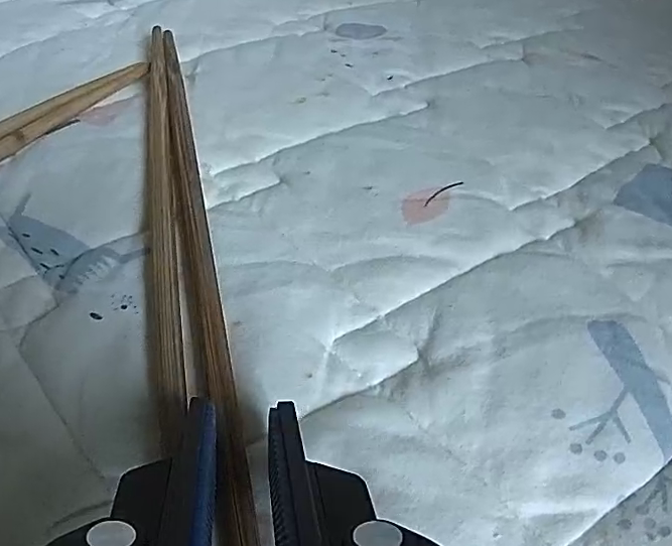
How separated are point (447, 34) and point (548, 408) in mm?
204

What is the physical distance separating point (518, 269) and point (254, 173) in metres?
0.09

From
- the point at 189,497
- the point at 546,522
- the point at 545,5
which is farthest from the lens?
the point at 545,5

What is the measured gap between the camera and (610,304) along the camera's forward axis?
0.17 m

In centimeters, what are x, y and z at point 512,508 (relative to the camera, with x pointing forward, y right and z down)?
(12.5, 4.0, 5.0)

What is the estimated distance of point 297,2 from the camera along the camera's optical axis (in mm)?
298

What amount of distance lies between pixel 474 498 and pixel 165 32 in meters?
0.23

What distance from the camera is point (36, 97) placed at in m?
0.22

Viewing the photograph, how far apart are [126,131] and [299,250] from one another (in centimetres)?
8.4

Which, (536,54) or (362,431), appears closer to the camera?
(362,431)

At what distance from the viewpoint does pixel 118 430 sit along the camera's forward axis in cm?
12.9

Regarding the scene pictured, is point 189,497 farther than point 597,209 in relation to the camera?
No

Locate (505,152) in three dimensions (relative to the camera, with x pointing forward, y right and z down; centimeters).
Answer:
(21.5, 6.2, -4.2)

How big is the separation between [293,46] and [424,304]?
152 millimetres

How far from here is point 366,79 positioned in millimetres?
244

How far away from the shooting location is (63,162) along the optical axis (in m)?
0.19

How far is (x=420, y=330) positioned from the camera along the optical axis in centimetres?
15.6

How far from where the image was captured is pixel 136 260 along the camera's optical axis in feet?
0.54

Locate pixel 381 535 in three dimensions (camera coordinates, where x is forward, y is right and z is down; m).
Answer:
(0.081, 0.007, 0.036)

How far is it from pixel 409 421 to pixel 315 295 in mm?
43

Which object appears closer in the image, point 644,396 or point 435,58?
point 644,396

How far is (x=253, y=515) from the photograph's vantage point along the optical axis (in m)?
0.12

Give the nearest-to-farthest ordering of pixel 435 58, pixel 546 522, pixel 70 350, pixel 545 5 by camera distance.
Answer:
pixel 546 522, pixel 70 350, pixel 435 58, pixel 545 5
